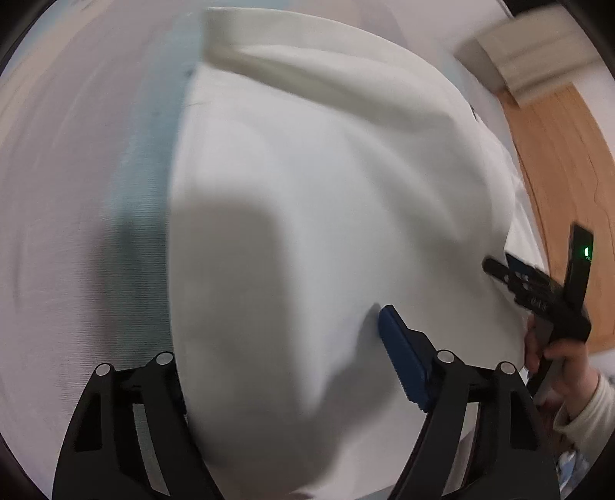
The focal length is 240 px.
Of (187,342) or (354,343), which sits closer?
(187,342)

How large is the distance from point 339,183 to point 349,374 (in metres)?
0.10

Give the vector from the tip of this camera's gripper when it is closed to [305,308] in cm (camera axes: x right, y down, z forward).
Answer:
(0.0, -1.1, -3.1)

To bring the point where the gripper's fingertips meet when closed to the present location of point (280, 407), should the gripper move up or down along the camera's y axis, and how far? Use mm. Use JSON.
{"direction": "down", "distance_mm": 31}

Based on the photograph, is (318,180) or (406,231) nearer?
(318,180)

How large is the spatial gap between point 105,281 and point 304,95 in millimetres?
150

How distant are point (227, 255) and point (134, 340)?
0.193ft

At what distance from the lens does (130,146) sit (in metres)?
0.09

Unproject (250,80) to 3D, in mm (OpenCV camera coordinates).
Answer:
(-34, -102, 110)

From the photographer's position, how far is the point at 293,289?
0.10 meters

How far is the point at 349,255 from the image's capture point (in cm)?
11.7

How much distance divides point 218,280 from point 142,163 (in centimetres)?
7.2

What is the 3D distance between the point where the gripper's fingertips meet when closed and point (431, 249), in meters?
0.10

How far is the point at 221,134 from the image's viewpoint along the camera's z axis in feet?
0.32

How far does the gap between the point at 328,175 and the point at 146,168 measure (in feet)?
0.31

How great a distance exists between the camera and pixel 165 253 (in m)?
0.09

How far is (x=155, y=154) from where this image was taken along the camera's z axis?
9.4 cm

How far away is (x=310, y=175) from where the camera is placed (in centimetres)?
11.5

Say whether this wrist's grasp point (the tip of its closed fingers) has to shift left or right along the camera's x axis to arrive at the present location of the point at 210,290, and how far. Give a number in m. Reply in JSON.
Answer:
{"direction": "left", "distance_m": 0.037}

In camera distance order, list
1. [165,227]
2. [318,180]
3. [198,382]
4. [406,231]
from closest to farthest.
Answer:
1. [198,382]
2. [165,227]
3. [318,180]
4. [406,231]

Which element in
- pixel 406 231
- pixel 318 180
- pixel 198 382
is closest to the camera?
pixel 198 382

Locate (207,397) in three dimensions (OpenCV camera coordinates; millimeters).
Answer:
(-36, 53, 69)

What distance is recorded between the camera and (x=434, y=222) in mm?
153

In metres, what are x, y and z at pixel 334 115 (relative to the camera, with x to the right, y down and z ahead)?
(0.018, -0.086, 0.130)

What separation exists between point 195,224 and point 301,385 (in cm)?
8.2

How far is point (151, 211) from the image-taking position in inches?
3.56

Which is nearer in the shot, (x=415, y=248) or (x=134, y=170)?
(x=134, y=170)
